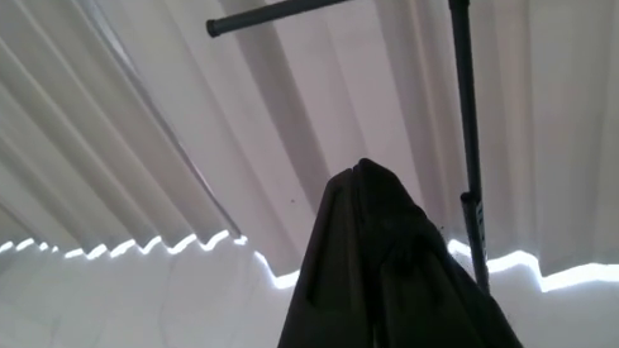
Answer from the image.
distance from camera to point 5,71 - 1.40m
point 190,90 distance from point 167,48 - 0.13m
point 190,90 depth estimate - 1.18m
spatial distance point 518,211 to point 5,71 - 1.70m
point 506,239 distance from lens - 1.33m
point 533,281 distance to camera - 1.28m
